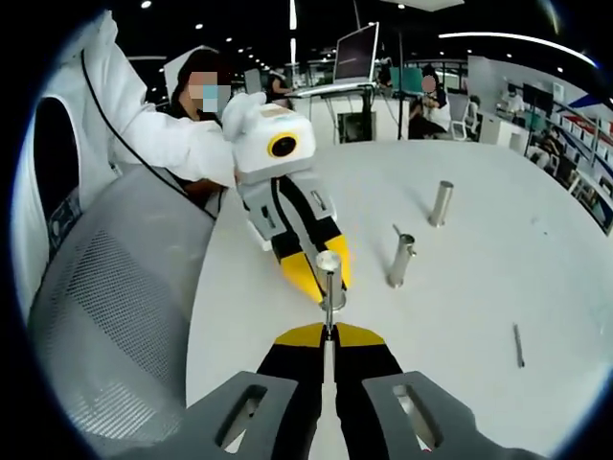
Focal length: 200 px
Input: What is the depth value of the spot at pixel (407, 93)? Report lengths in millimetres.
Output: 1358 millimetres.
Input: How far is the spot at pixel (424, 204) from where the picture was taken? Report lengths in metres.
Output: Roughly 0.289 metres.
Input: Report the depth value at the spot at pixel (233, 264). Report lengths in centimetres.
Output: The spot at pixel (233, 264) sits about 23.7 centimetres away.
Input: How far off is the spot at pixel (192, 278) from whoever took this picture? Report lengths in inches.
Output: Estimated at 9.5 inches.
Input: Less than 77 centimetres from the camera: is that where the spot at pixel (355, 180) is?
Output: yes
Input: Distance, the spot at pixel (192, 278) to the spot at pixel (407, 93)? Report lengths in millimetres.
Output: roughly 1974 millimetres
